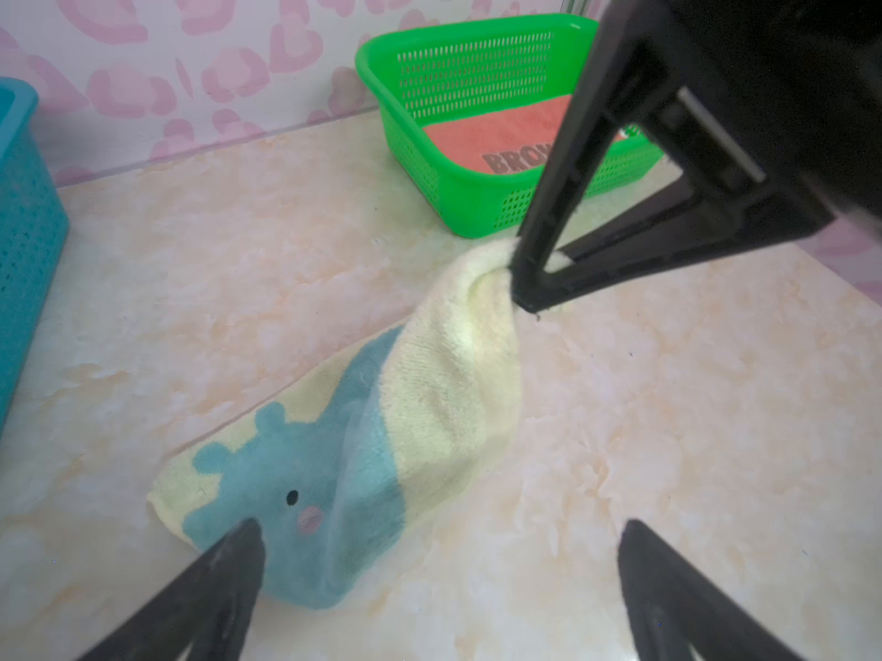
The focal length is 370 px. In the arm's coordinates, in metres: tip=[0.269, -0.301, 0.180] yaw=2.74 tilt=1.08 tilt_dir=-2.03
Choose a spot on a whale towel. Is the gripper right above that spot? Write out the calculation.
Whale towel: pixel (437, 401)
Spot straight below the gripper: (405, 582)
Error right in the picture ~ 0.004 m
Error up in the picture ~ 0.045 m
Picture right, in the arm's axes = (cos(yaw), sin(yaw)) = (cos(2.74), sin(2.74)) = (-0.920, 0.391)
Picture up, in the arm's axes = (-sin(yaw), cos(yaw)) = (-0.391, -0.920)
Move = error right * picture right + error up * picture up = 0.004 * (-0.920, 0.391) + 0.045 * (-0.391, -0.920) = (-0.021, -0.040) m
New position = tip + move = (0.269, -0.301) + (-0.021, -0.040) = (0.248, -0.341) m
Length of the move = sqrt((-0.021)**2 + (-0.040)**2) = 0.045 m
Lined up (within 0.02 m)? 0.045 >= 0.02, so no
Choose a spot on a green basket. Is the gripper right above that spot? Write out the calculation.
Green basket: pixel (459, 199)
Spot straight below the gripper: (405, 582)
Error right in the picture ~ 0.037 m
Error up in the picture ~ 0.279 m
Picture right, in the arm's axes = (cos(yaw), sin(yaw)) = (cos(2.74), sin(2.74)) = (-0.920, 0.391)
Picture up, in the arm's axes = (-sin(yaw), cos(yaw)) = (-0.391, -0.920)
Move = error right * picture right + error up * picture up = 0.037 * (-0.920, 0.391) + 0.279 * (-0.391, -0.920) = (-0.143, -0.242) m
New position = tip + move = (0.269, -0.301) + (-0.143, -0.242) = (0.126, -0.543) m
Length of the move = sqrt((-0.143)**2 + (-0.242)**2) = 0.281 m
Lined up (within 0.02 m)? 0.281 >= 0.02, so no
